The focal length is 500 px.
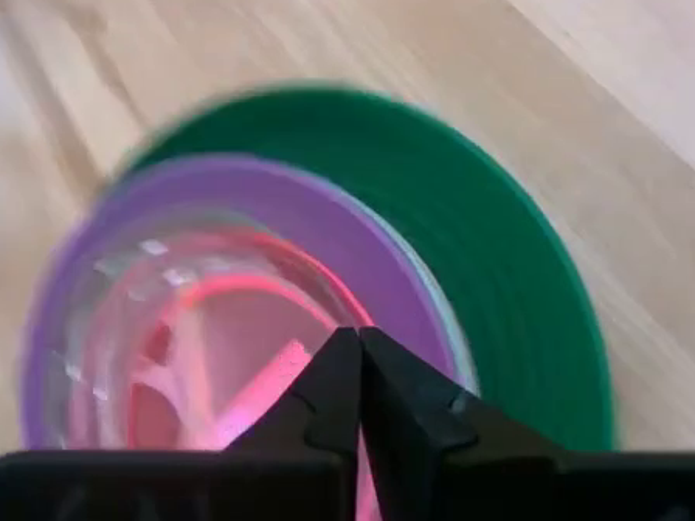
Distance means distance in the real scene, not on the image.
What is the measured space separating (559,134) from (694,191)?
0.169 ft

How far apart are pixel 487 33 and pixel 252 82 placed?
121 mm

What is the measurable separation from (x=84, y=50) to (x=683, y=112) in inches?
13.23

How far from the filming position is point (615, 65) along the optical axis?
0.208m

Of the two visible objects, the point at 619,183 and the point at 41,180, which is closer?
the point at 619,183

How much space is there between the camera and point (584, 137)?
0.208 meters

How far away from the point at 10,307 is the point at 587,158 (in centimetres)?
34.7

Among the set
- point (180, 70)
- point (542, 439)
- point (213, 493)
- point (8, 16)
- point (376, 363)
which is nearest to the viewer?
point (213, 493)

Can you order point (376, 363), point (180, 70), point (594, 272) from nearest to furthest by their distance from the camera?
point (376, 363) < point (594, 272) < point (180, 70)

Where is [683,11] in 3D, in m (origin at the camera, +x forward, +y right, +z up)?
(0.202, 0.128, 0.095)

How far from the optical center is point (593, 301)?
0.657 ft

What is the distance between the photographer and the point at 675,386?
0.188 m

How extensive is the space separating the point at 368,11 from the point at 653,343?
19.3cm

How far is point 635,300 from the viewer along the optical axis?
196 mm

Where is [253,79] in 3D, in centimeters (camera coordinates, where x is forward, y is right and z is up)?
(26.8, -5.1, 9.8)

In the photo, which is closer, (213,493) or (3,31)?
(213,493)

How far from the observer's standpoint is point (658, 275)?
0.194 m

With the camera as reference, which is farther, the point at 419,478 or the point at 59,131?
the point at 59,131

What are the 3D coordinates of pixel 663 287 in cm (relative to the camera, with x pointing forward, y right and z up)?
(19.3, 11.5, -1.0)

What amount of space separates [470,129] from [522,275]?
3.60 inches

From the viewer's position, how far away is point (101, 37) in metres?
0.315

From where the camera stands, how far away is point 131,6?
0.309 metres

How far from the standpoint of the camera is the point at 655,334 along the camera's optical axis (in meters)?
0.192
